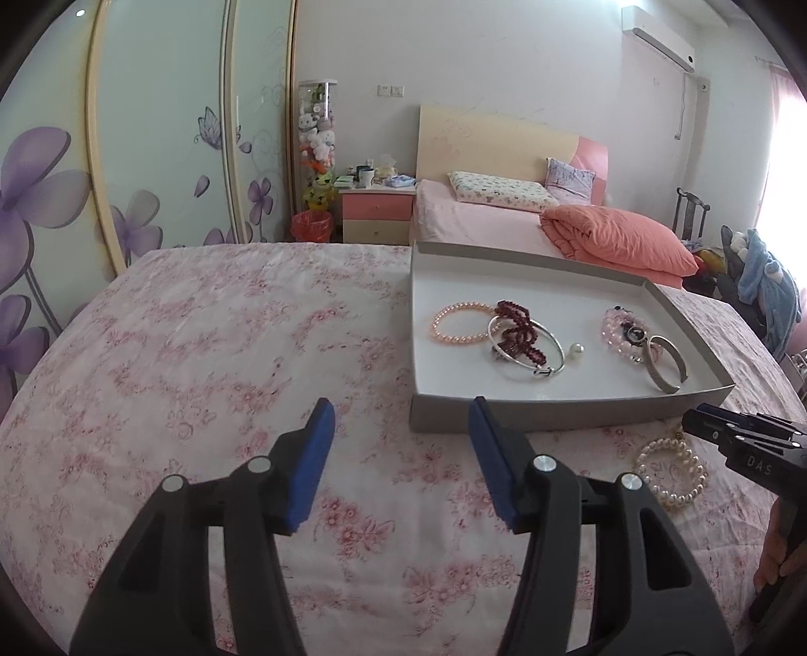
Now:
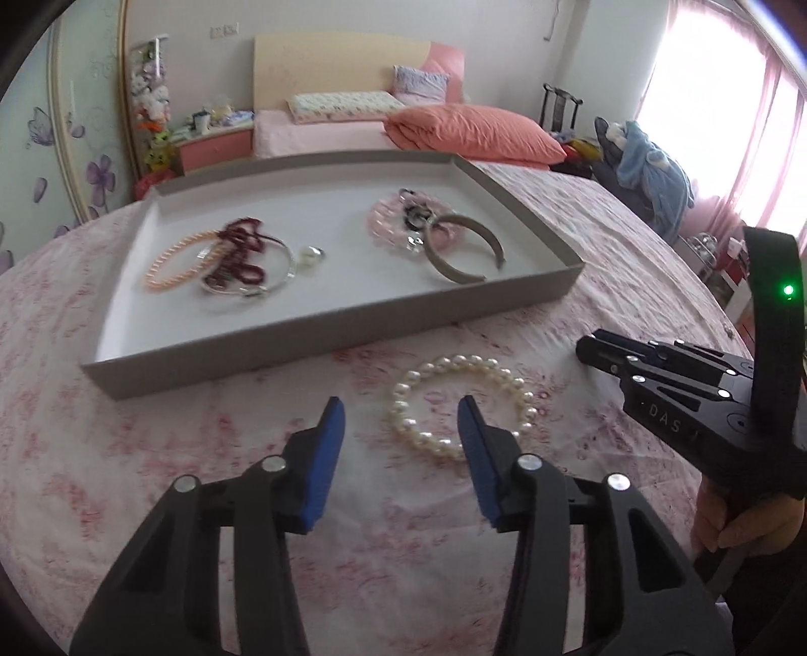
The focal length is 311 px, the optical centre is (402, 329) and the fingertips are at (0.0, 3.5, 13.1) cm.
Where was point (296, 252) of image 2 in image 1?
[565, 345]
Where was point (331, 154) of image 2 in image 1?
[559, 261]
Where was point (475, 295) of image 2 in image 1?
[674, 402]
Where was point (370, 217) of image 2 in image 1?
[605, 327]
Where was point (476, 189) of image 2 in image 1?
[662, 313]
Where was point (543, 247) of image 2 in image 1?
[707, 368]
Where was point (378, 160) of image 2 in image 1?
[593, 274]
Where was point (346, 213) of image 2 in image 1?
[583, 318]
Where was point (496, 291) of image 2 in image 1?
[685, 400]
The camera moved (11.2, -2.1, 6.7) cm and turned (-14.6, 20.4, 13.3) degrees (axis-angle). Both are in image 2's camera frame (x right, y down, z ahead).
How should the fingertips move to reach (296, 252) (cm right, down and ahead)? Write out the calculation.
Match in image 1: (565, 345)
Lens distortion: too large to triangulate
Depth ~ 20.6 cm
Right of the camera ~ -7.5 cm
Down from the camera ~ -5.4 cm
Offset = (right, down, depth) - fingertips = (-7.5, -5.4, 20.6) - (0.0, 3.5, 13.1) = (-7.5, -8.9, 7.5) cm
Between the fingers? no
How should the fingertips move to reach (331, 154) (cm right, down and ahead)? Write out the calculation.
Match in image 1: (559, 261)
Lens distortion: too large to triangulate
Depth ~ 26.4 cm
Right of the camera ~ -6.9 cm
Down from the camera ~ -17.1 cm
Offset = (right, down, depth) - fingertips = (-6.9, -17.1, 26.4) - (0.0, 3.5, 13.1) = (-6.9, -20.6, 13.3) cm
Between the fingers? no
